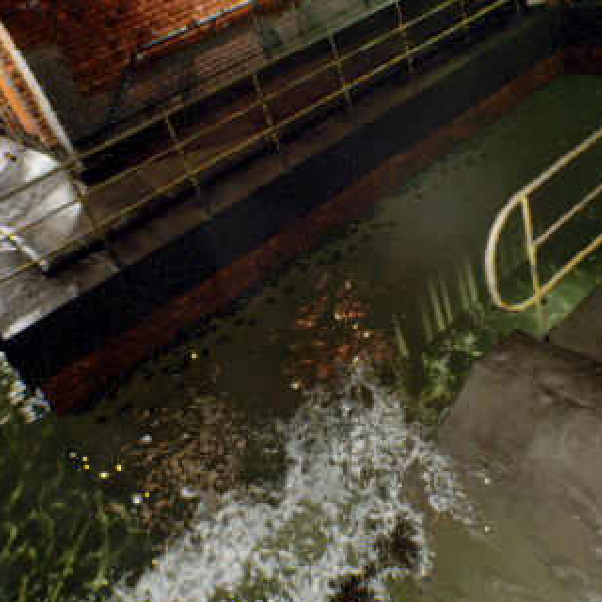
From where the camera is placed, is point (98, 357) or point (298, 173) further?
point (298, 173)

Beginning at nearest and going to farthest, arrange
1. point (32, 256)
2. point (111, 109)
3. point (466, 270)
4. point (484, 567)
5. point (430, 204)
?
point (484, 567)
point (32, 256)
point (111, 109)
point (430, 204)
point (466, 270)

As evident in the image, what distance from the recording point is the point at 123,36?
8836 millimetres

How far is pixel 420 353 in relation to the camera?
36.2 feet

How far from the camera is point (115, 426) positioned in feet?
26.6

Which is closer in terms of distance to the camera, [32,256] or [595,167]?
[32,256]

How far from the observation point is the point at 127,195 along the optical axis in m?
8.81

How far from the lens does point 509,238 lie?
11691mm

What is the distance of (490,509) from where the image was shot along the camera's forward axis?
139 inches

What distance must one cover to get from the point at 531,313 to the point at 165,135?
719 centimetres

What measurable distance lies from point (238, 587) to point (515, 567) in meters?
6.75

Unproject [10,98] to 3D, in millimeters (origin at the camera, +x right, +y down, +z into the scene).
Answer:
(-4798, -3408, 10819)

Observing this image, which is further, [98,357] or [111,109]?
[111,109]

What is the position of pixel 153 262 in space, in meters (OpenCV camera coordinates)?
(-1.71, -0.47, 7.61)

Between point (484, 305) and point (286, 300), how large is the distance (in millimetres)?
4384

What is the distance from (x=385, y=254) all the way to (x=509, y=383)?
6201mm

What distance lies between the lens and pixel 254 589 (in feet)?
29.8

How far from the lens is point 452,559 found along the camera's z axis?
3419 millimetres

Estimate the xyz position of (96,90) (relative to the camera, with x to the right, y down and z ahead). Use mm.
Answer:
(-2794, -2924, 8855)

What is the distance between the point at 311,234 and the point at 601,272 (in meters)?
6.47

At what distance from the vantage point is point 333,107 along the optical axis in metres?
9.43

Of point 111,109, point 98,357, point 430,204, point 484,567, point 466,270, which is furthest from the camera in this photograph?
point 466,270

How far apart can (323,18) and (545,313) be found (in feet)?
21.6
